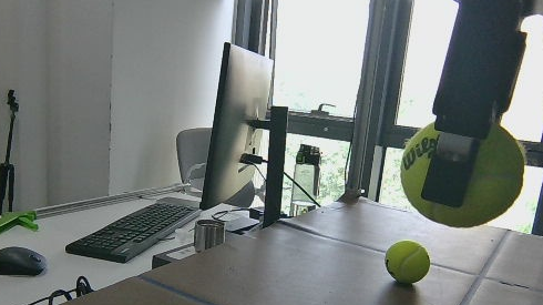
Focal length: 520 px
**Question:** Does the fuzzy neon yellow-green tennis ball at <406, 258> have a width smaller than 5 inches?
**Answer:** Yes

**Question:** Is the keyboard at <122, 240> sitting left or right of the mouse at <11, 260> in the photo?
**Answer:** Right

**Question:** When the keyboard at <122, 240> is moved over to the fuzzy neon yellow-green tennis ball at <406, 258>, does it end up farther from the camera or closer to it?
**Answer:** Closer

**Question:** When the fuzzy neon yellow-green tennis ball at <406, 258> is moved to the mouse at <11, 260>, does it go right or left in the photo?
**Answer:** Left

